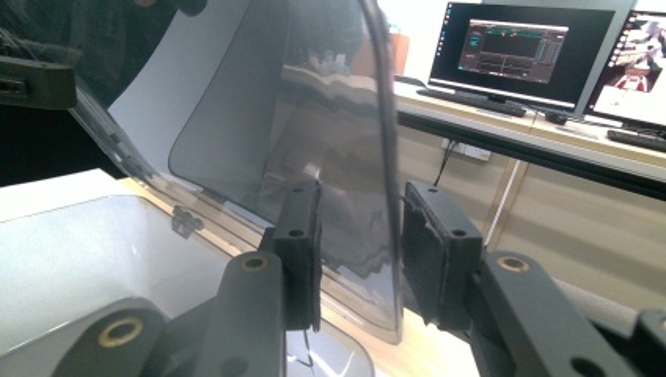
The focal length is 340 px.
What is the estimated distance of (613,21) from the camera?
3.831ft

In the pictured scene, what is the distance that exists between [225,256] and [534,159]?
0.84m

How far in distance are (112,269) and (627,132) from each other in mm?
1561

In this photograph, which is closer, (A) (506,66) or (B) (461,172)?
(B) (461,172)

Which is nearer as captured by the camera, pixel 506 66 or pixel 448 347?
pixel 448 347

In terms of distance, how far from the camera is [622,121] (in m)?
1.21

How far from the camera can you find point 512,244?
126.2 cm

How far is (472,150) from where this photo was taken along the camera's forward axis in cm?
121.1

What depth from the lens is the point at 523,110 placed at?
133.1 centimetres

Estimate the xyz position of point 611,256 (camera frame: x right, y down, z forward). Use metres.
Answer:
(0.913, 0.222, 1.100)

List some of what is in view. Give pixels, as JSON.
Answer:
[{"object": "clear box", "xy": [69, 253]}, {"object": "clear lid", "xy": [330, 157]}]

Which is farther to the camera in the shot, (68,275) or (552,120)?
(552,120)

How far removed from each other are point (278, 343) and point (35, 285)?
27.3cm

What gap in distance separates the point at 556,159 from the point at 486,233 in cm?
55.1

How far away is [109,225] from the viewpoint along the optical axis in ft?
0.85

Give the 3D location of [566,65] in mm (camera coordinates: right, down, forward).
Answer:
(887, -467, 1276)

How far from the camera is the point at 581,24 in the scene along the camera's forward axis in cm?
122.1

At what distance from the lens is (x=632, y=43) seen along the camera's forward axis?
1146 mm
